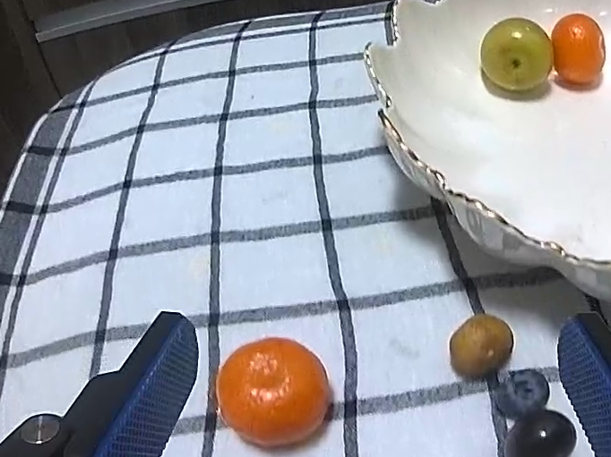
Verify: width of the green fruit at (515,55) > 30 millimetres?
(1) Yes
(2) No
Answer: (1) Yes
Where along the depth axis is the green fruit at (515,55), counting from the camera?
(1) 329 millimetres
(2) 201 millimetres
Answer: (1) 329 millimetres
